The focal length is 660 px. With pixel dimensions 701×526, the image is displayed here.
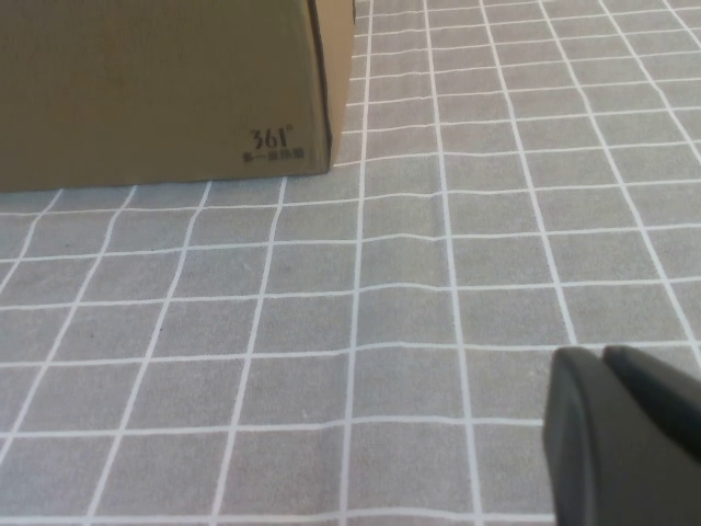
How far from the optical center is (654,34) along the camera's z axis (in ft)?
1.63

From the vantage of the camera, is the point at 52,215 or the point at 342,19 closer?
the point at 52,215

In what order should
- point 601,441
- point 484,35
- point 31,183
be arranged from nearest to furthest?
point 601,441
point 31,183
point 484,35

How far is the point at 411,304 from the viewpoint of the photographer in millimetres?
316

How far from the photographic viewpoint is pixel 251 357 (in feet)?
0.99

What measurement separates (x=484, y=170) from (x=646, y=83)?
0.15 metres

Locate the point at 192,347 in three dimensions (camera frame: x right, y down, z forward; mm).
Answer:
(-70, 36, 310)

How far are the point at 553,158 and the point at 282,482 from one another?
25.2 centimetres

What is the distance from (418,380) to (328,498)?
0.210 feet

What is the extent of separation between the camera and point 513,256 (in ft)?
1.09

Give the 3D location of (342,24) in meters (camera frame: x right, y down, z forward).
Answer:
(0.001, -0.170, 0.459)

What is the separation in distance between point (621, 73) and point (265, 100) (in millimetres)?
254

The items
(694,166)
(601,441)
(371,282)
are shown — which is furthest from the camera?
(694,166)

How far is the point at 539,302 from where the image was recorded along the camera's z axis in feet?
1.01

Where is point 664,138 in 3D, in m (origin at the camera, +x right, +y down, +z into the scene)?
(0.192, -0.078, 0.395)

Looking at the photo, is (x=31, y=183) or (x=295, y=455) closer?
(x=295, y=455)

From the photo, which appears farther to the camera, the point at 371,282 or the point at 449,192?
the point at 449,192

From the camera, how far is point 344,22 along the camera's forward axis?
47.5 cm

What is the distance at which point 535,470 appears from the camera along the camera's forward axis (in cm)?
24.5

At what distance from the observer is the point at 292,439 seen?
0.27 m

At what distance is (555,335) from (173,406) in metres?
0.17

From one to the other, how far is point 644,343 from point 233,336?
18.3cm

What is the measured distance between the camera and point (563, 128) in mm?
415
